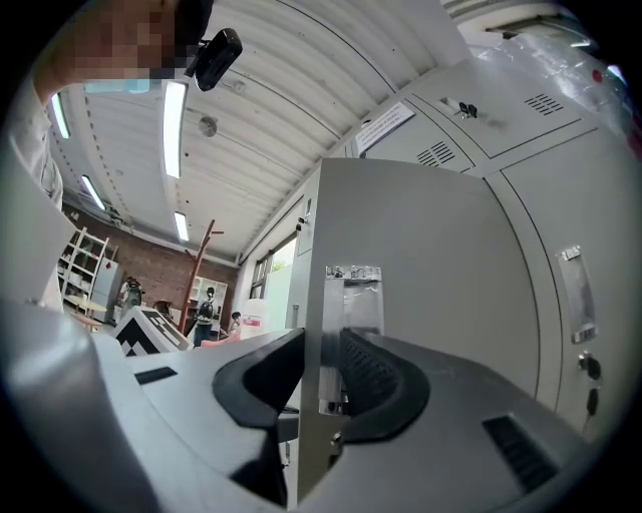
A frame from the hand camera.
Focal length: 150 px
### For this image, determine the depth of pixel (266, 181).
196.6 centimetres

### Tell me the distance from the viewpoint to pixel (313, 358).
10.3 centimetres

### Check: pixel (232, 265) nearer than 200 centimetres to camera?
no

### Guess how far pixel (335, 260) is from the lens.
12.5 centimetres

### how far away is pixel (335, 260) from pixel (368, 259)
2.8 centimetres

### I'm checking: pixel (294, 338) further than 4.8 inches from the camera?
no

